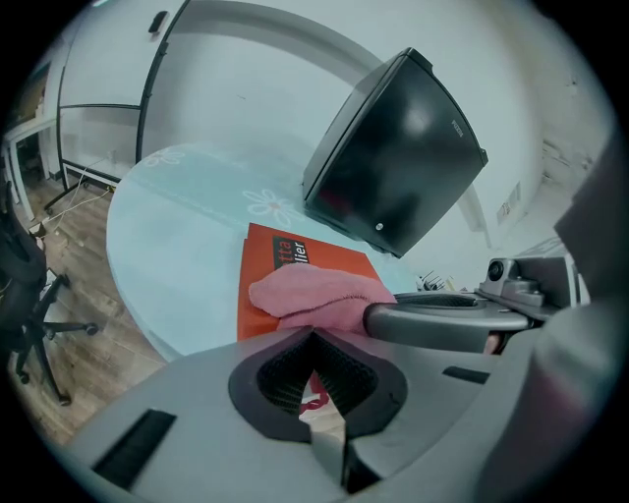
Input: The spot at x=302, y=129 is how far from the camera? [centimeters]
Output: About 66.6 cm
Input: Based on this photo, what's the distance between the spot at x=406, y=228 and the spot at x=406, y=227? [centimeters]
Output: About 0.4 cm
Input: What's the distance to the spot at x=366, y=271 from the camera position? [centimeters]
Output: About 27.4 cm
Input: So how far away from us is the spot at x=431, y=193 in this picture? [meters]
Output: About 0.330 m
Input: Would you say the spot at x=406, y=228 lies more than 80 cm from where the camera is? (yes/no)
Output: No
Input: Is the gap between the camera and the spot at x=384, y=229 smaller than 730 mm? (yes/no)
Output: Yes
